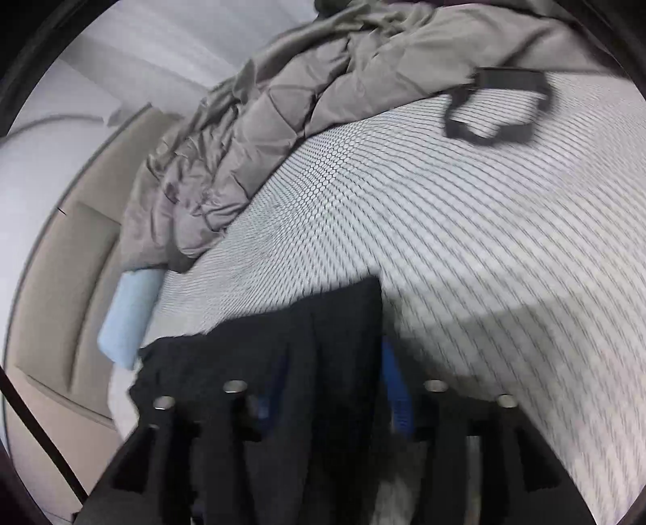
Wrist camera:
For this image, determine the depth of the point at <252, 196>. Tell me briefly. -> Estimated at 19.3 inches.
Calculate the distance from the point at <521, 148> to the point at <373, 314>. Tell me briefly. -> The distance is about 7.6 inches.
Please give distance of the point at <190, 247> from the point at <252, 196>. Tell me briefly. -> ~8.1 inches
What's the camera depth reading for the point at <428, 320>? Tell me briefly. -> Looks like 5.5 inches.
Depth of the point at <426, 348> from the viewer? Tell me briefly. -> Approximately 5.3 inches.
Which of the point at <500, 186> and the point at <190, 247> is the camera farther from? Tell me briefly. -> The point at <190, 247>.
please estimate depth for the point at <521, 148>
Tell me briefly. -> 5.8 inches.
